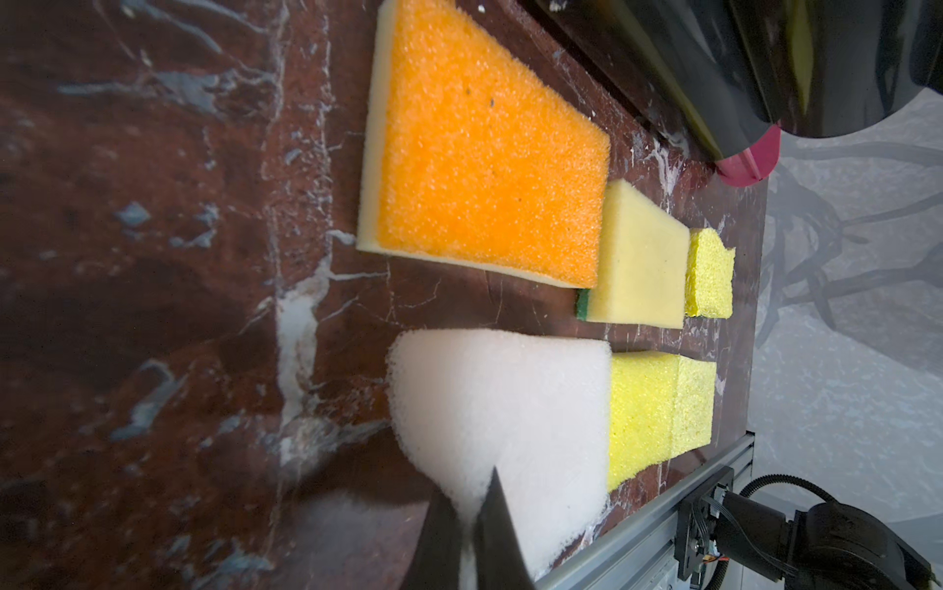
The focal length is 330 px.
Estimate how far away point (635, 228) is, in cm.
18.5
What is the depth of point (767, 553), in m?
0.32
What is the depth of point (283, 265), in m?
0.09
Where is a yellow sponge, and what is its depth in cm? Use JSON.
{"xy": [708, 287], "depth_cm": 28.3}
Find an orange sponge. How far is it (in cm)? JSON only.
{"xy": [486, 161], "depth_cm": 10.9}
